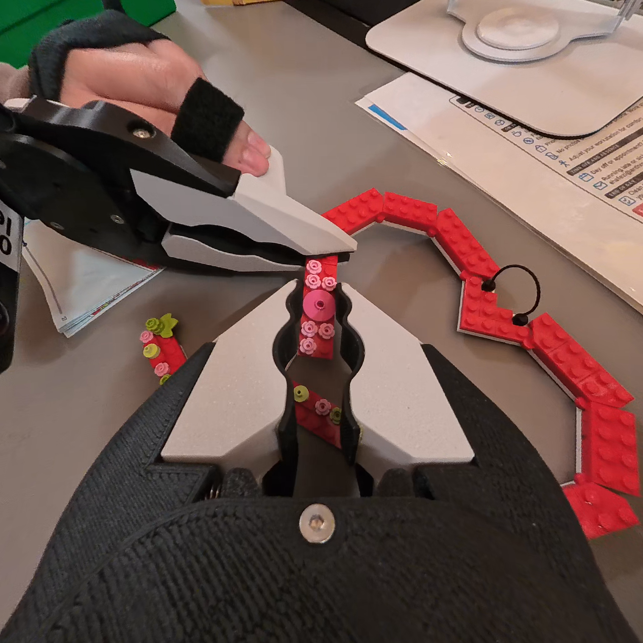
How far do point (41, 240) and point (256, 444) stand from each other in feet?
0.88

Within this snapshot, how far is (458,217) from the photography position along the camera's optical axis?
193 millimetres

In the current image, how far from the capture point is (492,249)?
181mm

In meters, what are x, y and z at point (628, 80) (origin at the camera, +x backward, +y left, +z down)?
(-0.218, -0.223, -0.176)

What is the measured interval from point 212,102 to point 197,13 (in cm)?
38.4

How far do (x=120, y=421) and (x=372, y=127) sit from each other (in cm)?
26.6

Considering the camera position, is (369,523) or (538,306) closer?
(369,523)

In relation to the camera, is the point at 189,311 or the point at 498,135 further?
the point at 498,135

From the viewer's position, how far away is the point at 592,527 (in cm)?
11.6

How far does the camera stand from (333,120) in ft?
0.81

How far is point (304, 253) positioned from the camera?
5.90 inches

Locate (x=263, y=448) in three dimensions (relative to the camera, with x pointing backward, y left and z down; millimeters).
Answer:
(-70, 13, 28)

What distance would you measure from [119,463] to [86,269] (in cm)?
20.2

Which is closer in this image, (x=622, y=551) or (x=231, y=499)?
(x=231, y=499)

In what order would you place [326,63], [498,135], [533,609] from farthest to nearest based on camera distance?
[326,63] → [498,135] → [533,609]

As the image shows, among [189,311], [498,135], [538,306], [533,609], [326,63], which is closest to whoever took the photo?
[533,609]

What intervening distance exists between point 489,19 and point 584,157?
167 millimetres

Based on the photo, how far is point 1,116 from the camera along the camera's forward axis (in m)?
0.11

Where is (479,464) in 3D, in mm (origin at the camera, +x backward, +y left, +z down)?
(-64, -32, 29)

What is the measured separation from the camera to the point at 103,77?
125 millimetres

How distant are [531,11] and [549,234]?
0.23 m

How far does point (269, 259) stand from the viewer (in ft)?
0.52

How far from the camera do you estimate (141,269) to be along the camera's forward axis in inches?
8.04
